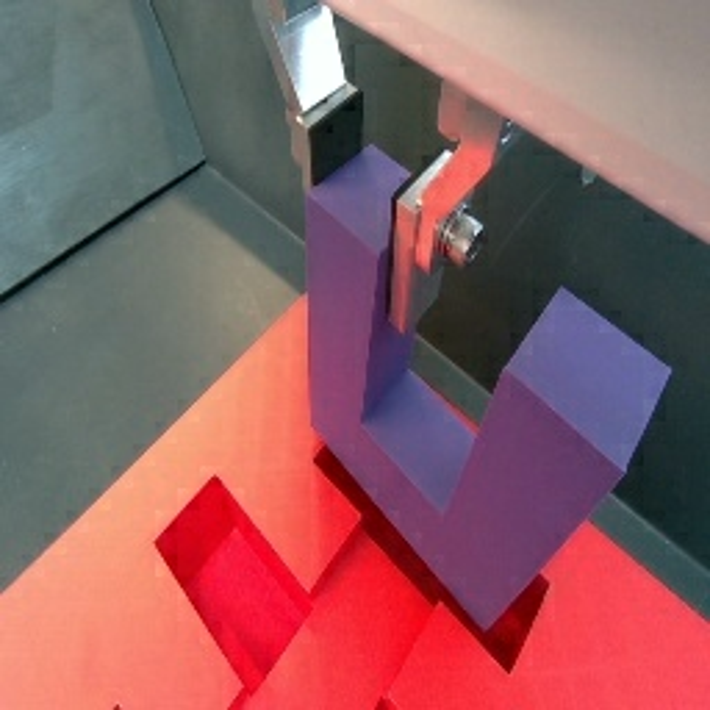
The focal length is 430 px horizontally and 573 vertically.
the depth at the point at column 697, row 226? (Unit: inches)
Maybe 2.4 in.

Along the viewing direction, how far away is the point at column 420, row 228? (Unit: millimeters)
Estimated at 115 mm.

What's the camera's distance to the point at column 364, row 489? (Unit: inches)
7.5 in from the camera.

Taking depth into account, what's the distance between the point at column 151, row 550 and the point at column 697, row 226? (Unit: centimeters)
I get 19.8 cm.

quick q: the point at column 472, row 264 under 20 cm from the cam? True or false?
false

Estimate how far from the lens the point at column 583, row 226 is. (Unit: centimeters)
The camera is 22.4 cm from the point at column 583, row 226.

